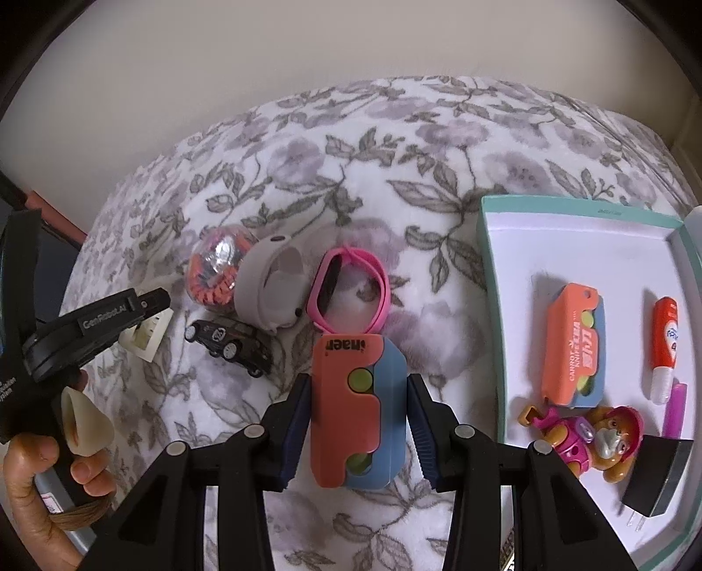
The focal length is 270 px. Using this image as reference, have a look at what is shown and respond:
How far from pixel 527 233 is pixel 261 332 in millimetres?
192

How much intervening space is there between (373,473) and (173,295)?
0.24 meters

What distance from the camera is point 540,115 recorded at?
18.9 centimetres

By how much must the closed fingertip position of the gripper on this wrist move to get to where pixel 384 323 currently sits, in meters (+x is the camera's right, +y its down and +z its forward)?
(0.016, -0.028, 0.035)

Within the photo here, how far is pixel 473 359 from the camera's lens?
0.472 ft

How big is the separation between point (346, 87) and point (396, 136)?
16.2 cm

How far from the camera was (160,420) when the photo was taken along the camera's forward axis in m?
0.18

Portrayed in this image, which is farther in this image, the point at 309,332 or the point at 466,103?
the point at 466,103

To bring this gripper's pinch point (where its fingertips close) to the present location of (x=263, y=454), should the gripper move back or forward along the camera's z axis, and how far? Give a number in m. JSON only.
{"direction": "back", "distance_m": 0.060}

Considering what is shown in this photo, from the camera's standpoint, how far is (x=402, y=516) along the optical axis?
0.12 meters

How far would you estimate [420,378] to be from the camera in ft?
0.35

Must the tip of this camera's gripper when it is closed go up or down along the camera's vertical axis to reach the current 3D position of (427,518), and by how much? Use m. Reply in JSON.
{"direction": "down", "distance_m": 0.085}

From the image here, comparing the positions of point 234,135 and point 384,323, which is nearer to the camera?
point 384,323

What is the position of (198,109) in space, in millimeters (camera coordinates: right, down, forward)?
(-293, -371, 332)

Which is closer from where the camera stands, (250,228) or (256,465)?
(256,465)

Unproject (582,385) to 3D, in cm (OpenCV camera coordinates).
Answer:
(11.9, 4.0, 10.1)

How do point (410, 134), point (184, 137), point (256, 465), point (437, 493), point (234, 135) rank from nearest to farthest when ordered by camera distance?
point (256, 465)
point (437, 493)
point (410, 134)
point (234, 135)
point (184, 137)

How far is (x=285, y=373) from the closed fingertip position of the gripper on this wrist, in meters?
0.06

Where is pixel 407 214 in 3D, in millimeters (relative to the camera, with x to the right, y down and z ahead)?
(37, -69, 186)

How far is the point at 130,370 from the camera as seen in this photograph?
0.708 ft

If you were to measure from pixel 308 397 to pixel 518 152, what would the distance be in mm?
253

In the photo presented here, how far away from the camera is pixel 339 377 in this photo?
107 mm

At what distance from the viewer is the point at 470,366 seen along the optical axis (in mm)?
143

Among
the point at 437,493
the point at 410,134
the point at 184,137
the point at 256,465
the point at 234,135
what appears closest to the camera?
the point at 256,465

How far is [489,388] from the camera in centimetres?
13.6

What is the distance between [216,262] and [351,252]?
0.11 metres

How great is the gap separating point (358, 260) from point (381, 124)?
0.17m
